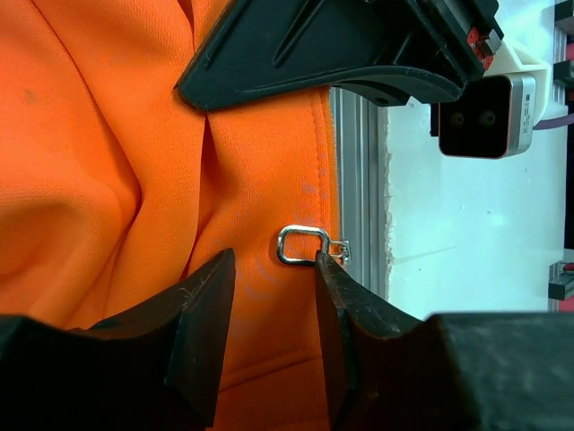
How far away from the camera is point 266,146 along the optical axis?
0.13 m

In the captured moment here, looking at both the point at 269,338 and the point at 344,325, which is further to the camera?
the point at 269,338

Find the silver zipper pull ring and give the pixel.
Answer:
[303, 245]

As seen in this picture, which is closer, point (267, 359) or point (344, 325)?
point (344, 325)

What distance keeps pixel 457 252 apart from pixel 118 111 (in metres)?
0.42

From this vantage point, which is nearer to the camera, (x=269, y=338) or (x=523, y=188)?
(x=269, y=338)

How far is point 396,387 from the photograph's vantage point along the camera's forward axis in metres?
0.05

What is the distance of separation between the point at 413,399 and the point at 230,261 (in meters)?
0.10

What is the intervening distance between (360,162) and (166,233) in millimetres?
240

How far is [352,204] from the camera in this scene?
0.33 metres

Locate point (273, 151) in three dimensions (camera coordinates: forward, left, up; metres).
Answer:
(0.135, 0.007, 0.025)

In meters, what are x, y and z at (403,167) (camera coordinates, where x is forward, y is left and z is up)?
(0.362, -0.116, 0.050)

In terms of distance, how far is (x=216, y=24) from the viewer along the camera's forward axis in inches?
4.63

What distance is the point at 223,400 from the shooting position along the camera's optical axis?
0.471ft

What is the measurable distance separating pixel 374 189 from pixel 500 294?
0.34 metres

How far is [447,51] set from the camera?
5.73 inches

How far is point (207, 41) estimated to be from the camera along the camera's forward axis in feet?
0.38

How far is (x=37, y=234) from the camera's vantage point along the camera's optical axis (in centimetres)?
12.1
